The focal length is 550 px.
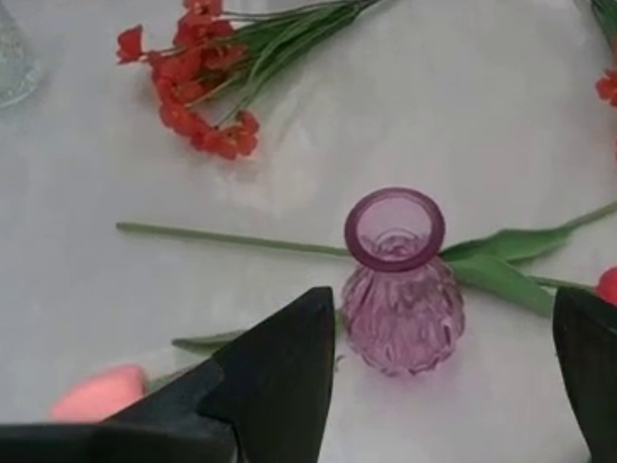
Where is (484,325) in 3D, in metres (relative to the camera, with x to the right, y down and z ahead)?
(0.096, 0.051, 0.290)

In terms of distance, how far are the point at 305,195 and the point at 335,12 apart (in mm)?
172

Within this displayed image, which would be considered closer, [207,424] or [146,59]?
[207,424]

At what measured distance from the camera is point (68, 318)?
342 millimetres

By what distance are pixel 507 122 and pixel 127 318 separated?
27.4cm

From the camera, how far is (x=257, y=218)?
0.357 meters

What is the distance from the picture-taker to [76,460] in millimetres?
38

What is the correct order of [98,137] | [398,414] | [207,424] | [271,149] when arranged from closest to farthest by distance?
1. [207,424]
2. [398,414]
3. [271,149]
4. [98,137]

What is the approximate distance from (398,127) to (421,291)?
183 millimetres

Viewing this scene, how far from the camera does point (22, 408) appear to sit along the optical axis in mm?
316

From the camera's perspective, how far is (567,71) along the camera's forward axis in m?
0.382

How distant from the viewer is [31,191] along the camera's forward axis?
403 mm

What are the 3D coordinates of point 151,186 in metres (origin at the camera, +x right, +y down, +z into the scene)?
(-0.103, -0.030, 0.387)

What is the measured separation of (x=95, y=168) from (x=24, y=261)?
7.7cm

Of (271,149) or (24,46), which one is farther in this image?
(24,46)

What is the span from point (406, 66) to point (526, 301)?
0.699 feet

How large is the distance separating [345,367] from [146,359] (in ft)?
0.362

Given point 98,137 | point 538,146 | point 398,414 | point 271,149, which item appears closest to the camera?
point 398,414

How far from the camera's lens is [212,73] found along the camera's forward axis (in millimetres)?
411

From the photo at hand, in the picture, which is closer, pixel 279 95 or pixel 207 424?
pixel 207 424

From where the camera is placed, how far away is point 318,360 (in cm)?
9.1

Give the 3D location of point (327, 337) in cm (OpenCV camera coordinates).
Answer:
(0.4, 1.8, 9.5)

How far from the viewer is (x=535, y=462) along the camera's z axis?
24.9 centimetres
